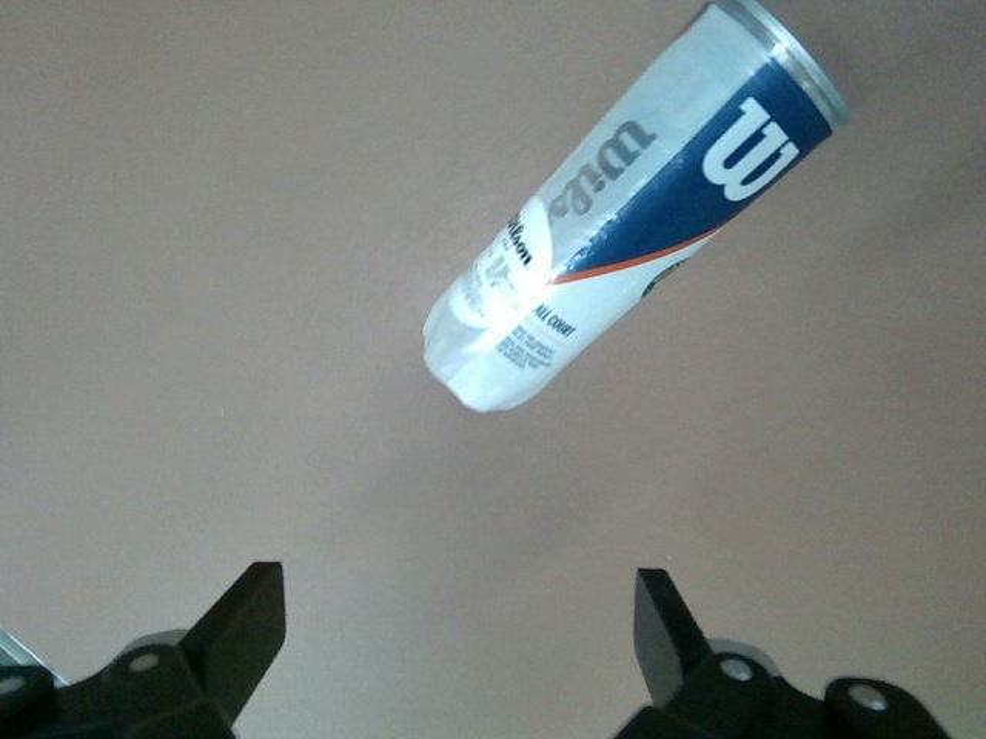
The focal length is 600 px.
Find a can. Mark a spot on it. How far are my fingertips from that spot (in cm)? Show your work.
Where the fingertips would meet: pixel (460, 601), depth ≈ 16.4 cm
Can: pixel (632, 214), depth ≈ 24.6 cm
Ahead = object depth − fingertip depth = 24.6 − 16.4 = 8.2 cm
Right of the fingertips ≈ 6.6 cm
Down from the fingertips ≈ -12.9 cm
Total distance = √(ahead² + right² + down²) = √(8.2² + 6.6² + (-12.9)²) = 16.6 cm
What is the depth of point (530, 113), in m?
0.311
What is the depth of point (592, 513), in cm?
40.2
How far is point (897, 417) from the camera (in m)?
0.319
